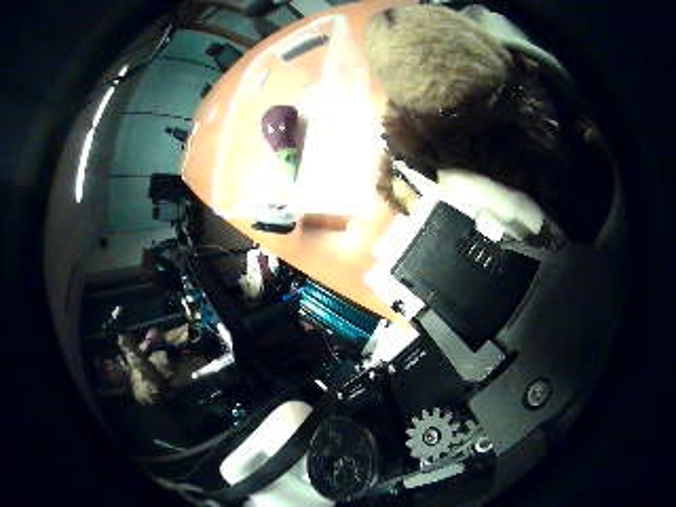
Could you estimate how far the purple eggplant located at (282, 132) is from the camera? about 0.303 m
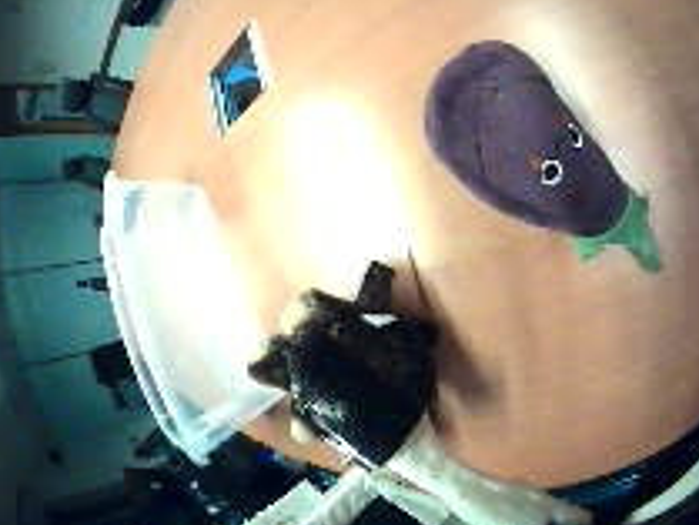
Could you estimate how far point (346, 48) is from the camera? about 0.208 m
